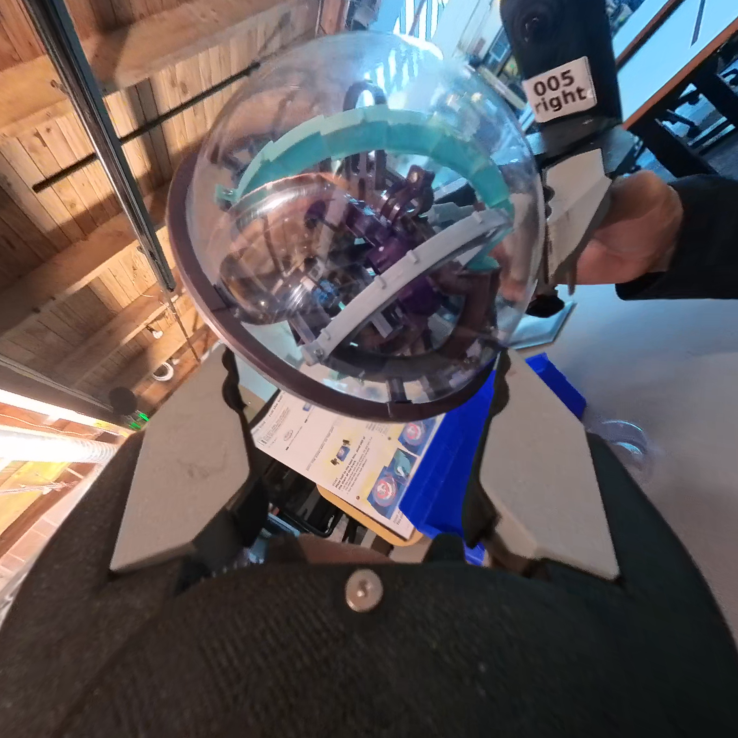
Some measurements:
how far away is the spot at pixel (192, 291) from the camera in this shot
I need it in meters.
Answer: 0.10
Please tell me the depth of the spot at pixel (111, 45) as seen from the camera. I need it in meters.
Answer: 2.00
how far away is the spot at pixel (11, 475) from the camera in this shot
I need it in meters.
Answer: 3.96
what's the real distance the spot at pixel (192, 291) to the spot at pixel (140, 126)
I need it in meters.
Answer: 3.66
